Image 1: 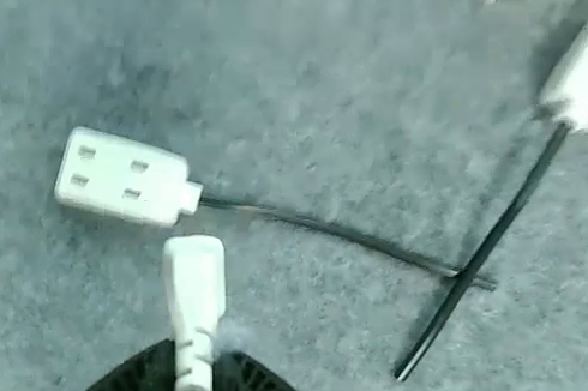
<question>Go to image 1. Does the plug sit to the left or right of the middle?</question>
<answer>left</answer>
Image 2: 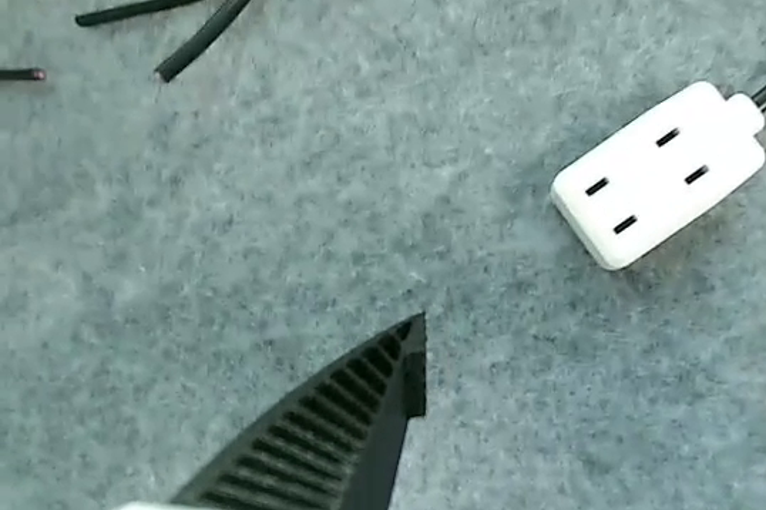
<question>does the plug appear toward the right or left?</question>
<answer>right</answer>
